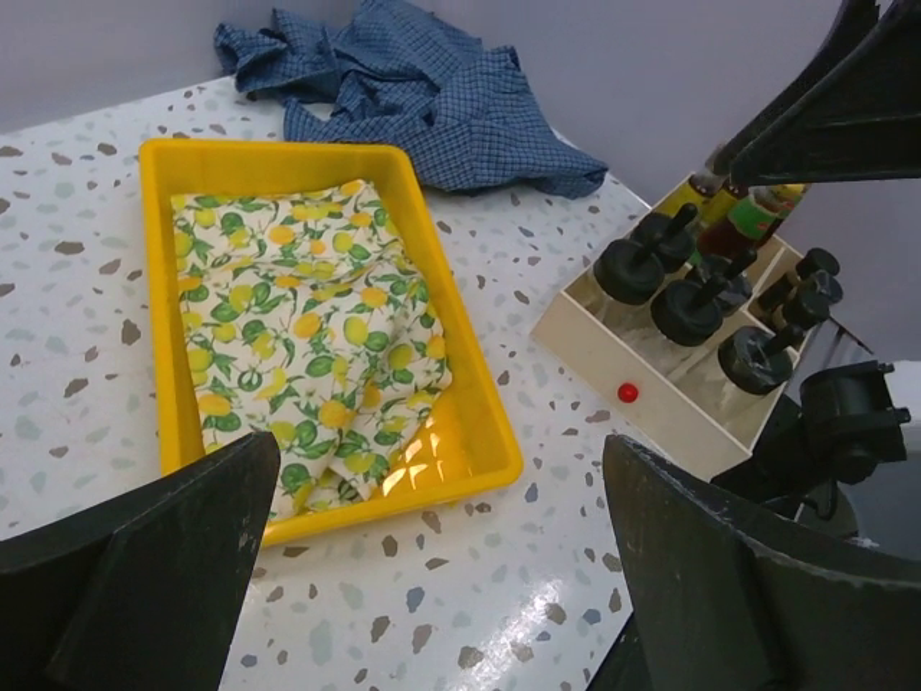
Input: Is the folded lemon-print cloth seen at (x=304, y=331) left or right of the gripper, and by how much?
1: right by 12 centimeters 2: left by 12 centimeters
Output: 2
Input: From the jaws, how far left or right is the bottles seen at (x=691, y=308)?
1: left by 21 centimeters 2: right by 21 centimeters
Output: 2
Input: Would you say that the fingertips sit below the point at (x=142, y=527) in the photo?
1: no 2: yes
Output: 1
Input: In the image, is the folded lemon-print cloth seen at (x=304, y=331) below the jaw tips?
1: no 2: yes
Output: 1
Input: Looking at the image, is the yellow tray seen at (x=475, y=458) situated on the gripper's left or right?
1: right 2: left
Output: 1
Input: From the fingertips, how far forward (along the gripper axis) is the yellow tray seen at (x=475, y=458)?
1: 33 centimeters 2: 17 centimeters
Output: 2
